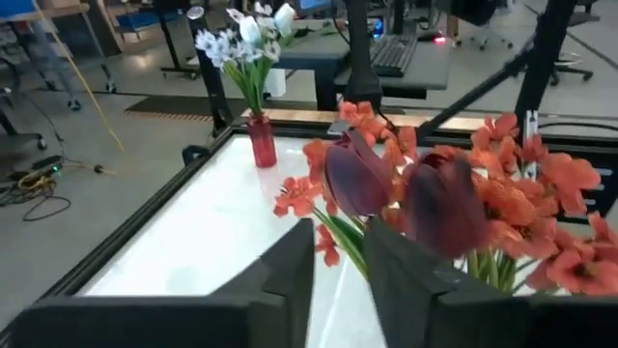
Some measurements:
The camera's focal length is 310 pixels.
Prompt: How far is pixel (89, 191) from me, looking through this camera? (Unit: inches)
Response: 86.4 in.

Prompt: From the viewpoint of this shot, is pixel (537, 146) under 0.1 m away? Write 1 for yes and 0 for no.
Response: 0

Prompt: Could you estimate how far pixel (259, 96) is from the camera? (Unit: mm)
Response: 659 mm.

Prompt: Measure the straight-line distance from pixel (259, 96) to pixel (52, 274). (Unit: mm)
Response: 1705 mm.

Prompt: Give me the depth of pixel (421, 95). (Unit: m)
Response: 0.970 m.

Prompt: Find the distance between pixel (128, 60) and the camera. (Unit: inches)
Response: 194.3 in.

